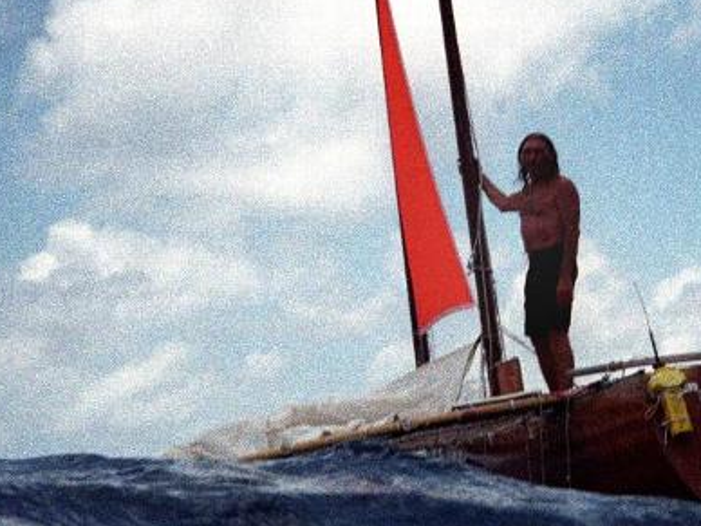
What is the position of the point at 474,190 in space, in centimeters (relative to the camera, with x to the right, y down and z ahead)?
(156, -89, 1553)

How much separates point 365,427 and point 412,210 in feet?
18.8

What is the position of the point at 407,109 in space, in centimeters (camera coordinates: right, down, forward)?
(88, -228, 1872)

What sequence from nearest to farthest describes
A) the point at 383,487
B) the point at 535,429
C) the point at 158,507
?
1. the point at 158,507
2. the point at 383,487
3. the point at 535,429

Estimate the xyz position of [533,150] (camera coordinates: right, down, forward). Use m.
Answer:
(1.96, -1.18, 13.17)

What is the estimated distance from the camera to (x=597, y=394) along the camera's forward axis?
11.3 m

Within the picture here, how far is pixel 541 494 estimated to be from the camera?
1002cm

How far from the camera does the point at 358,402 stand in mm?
14287

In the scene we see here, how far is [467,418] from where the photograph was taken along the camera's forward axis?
39.5 ft

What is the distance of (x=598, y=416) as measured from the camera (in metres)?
11.2

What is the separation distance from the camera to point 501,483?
35.2 feet

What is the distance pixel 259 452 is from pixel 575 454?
136 inches

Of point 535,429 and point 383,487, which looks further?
point 535,429

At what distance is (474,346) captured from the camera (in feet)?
47.6

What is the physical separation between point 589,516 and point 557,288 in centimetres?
446

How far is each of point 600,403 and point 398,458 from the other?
2074mm

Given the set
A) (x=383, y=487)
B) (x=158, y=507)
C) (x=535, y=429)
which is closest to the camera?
(x=158, y=507)

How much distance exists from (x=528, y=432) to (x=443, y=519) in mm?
3226

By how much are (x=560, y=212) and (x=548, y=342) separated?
54.4 inches

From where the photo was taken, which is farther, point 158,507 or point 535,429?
point 535,429

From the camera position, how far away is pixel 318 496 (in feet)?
28.7

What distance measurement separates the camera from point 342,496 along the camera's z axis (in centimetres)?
878
